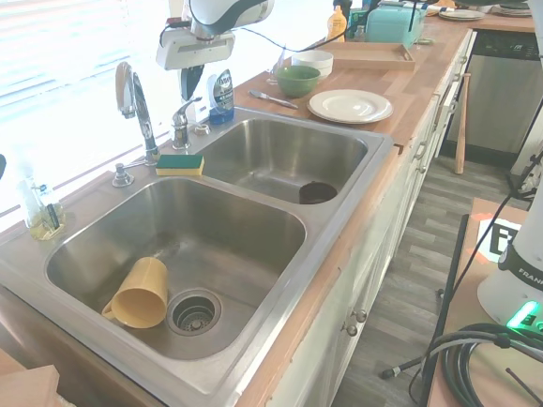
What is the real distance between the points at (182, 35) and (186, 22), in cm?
2.8
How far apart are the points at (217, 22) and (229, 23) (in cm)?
2.1
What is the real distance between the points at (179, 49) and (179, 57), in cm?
1.8
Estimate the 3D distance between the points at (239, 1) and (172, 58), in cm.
22.4
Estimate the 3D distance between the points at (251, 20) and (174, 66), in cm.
19.9
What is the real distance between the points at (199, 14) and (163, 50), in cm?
14.8
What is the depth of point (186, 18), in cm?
75.1
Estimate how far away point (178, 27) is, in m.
0.744
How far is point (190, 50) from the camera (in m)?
0.787
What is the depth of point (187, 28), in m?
0.759
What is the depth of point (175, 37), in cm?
73.5
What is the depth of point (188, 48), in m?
0.781
